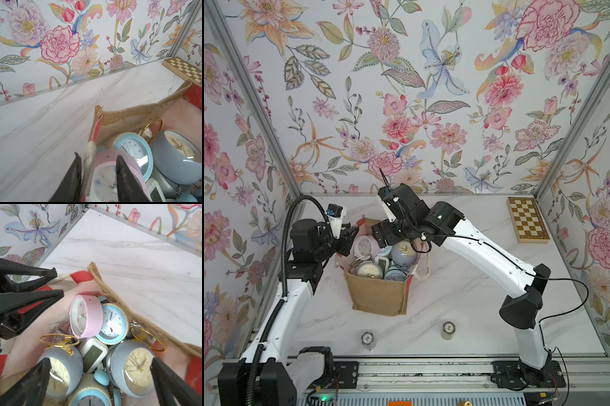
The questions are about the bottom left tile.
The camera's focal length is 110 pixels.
The approach depth from the fingertips to the pink clock seen at (87,314) is about 0.11 m.
